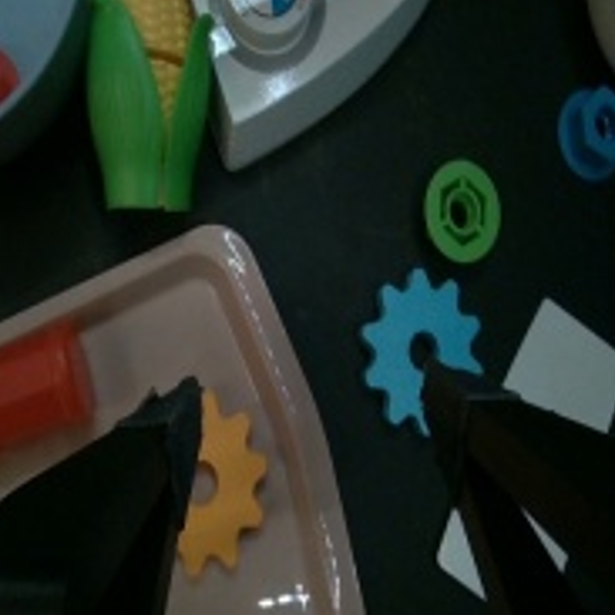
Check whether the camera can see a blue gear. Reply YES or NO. YES
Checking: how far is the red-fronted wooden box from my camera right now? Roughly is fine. no red-fronted wooden box visible
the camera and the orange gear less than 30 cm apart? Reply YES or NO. YES
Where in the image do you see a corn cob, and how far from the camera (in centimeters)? (152, 55), 19 cm
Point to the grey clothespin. not visible
